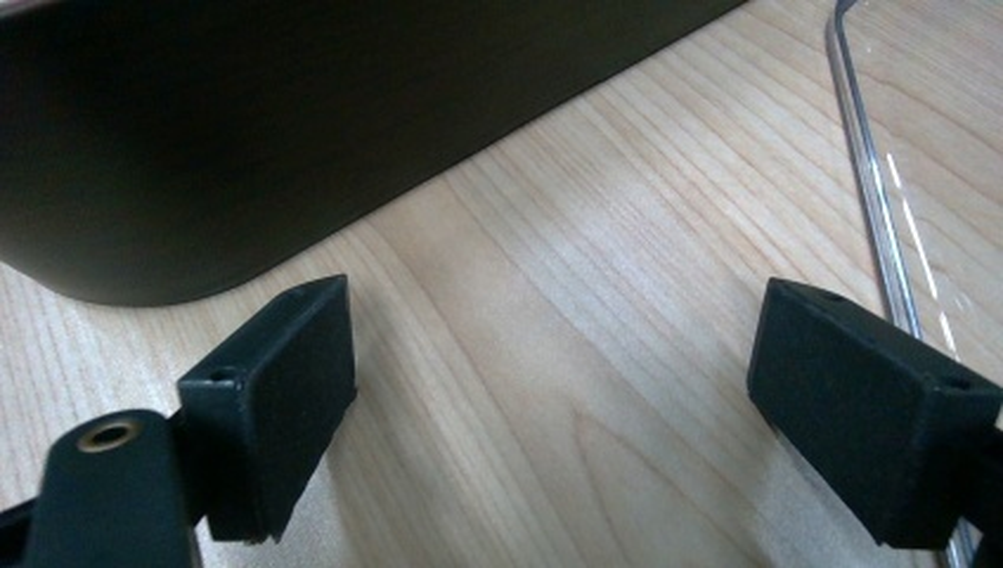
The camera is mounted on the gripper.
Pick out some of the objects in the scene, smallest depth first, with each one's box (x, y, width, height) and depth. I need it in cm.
- black plastic box: [0, 0, 738, 305], 7.6 cm
- clear plastic tray: [828, 0, 175, 383], 14.0 cm

